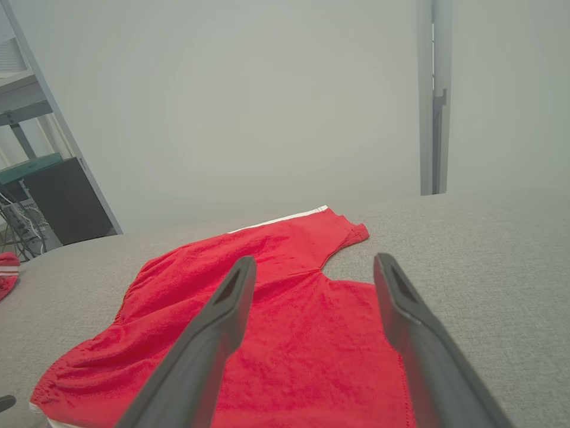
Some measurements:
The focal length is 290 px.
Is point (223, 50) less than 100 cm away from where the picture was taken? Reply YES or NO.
YES
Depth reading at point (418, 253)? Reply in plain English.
Its depth is about 32.0 cm.
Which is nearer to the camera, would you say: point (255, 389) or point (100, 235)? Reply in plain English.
Point (255, 389) is closer.
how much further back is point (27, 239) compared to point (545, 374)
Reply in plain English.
133.4 cm.
